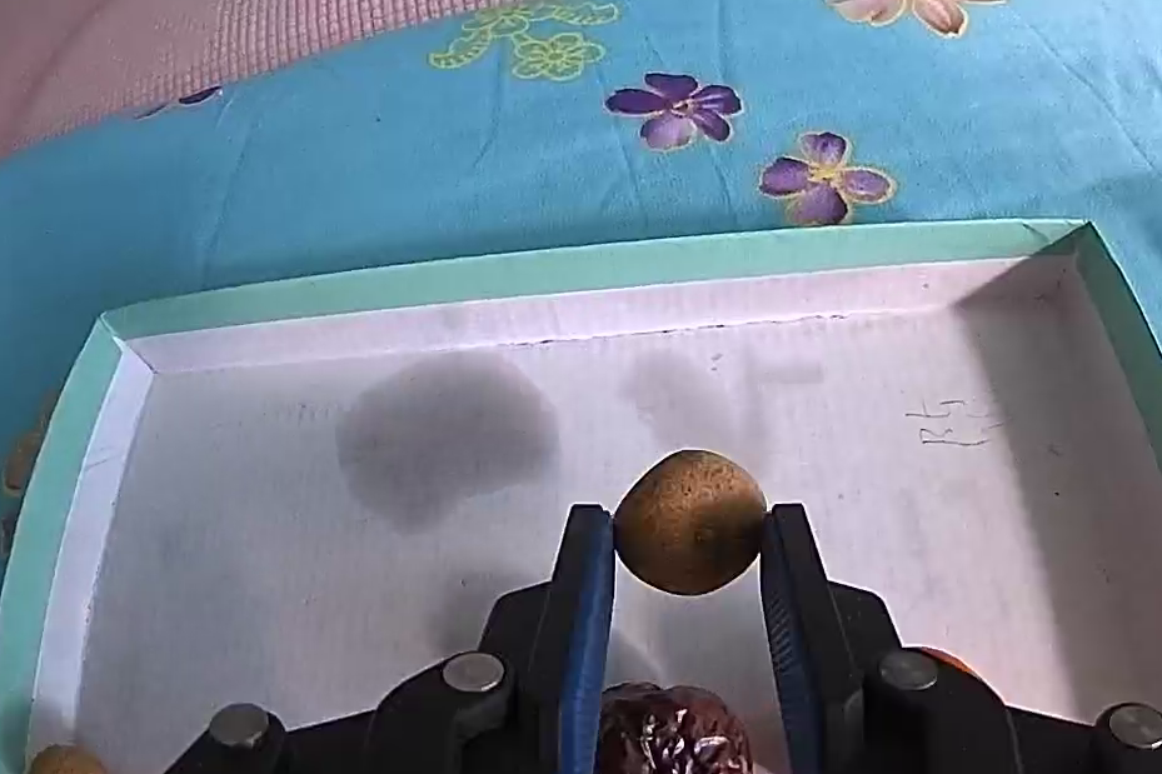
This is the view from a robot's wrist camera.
Operator: Does moving the tray @ <45, 535> to the image centre require increasing its x-coordinate?
Robot: Yes.
Operator: Which half of the photo would you search to find the part of the tray @ <45, 535>, left or right?
Robot: Left.
